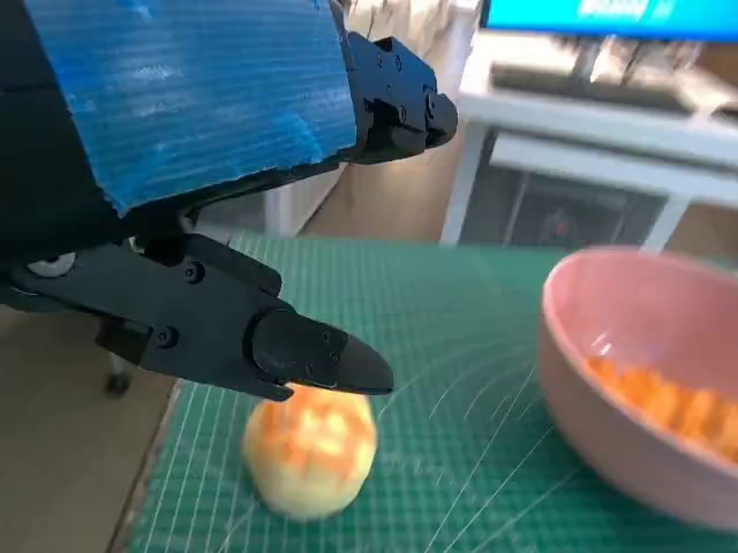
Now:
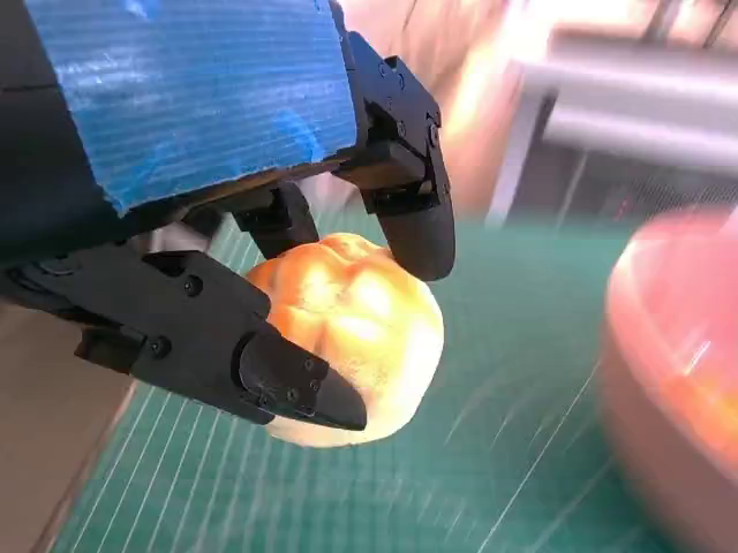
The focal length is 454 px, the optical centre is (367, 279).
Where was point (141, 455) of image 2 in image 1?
[191, 450]
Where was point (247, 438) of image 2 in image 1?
hidden
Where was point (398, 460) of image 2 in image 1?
[392, 439]
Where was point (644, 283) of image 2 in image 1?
[566, 294]
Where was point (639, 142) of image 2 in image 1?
[571, 166]
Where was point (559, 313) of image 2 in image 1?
[508, 320]
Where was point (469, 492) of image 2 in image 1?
[448, 458]
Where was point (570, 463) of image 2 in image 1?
[521, 432]
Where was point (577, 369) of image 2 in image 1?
[523, 362]
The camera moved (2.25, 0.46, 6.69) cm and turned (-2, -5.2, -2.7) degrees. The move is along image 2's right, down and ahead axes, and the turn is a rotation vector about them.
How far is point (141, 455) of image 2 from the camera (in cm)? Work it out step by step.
Match in image 1: (191, 450)
Lens distortion: small
Corrected for the turn = (191, 450) rotated by (2, 5.2, 2.7) degrees = (232, 420)
Disparity in x = 232 - 141 = 91 px
Pixels from centre = 232 - 367 = -135 px
Depth = (focal length * move right - pixels from centre * move ahead) / disparity = (454 * 2.25 - (-135) * 6.69) / 91 = (1021.5 - (-903.15)) / 91 = 1924.65 / 91 = 21.2 cm
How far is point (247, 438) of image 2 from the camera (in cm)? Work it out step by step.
Match in image 1: hidden, so can't triangulate
Estimated depth ~ 22.3 cm
